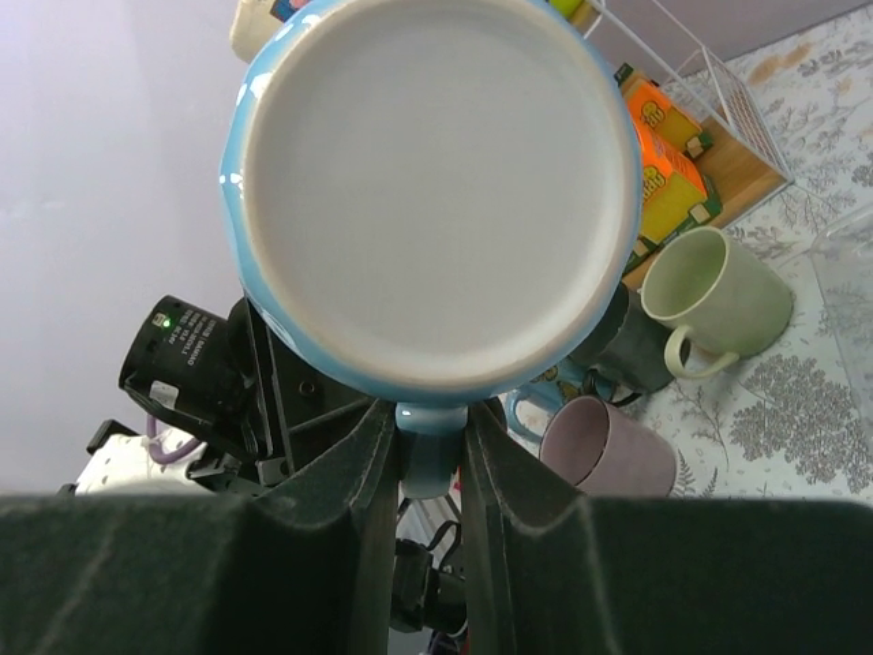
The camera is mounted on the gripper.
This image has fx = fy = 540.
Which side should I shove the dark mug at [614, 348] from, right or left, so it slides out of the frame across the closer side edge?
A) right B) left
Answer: B) left
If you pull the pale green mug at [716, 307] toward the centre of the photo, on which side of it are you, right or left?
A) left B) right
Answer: A) left
